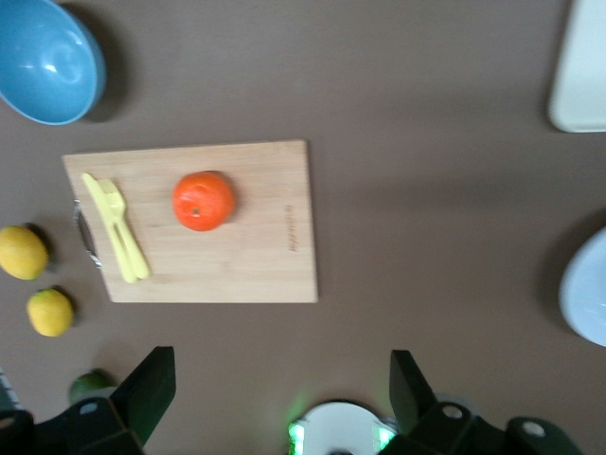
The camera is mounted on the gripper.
Distance of the wooden cutting board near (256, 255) from the gripper fingertips?
About 37.1 cm
How far off are the gripper fingertips from the orange?
About 31.4 cm
